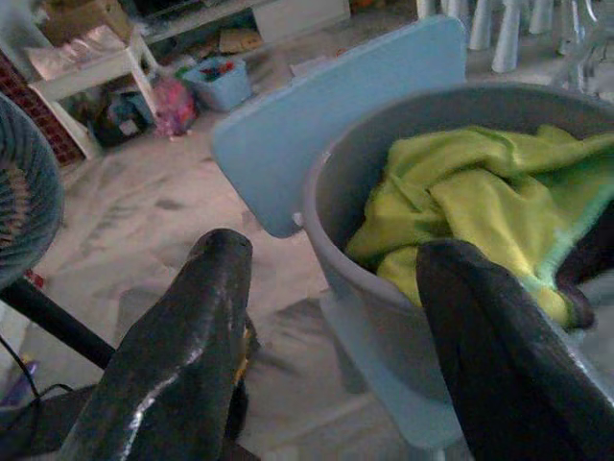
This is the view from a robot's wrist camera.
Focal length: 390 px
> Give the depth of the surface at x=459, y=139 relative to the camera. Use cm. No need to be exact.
The distance from the camera to the surface at x=459, y=139 is 40cm.
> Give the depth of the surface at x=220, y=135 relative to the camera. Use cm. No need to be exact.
The distance from the camera to the surface at x=220, y=135 is 44cm.
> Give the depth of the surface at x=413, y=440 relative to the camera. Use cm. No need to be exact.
The distance from the camera to the surface at x=413, y=440 is 51cm.
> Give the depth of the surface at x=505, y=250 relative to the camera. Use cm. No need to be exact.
The distance from the camera to the surface at x=505, y=250 is 27cm.
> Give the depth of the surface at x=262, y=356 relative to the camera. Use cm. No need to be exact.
The distance from the camera to the surface at x=262, y=356 is 98cm.
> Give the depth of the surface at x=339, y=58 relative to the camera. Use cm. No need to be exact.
The distance from the camera to the surface at x=339, y=58 is 48cm.
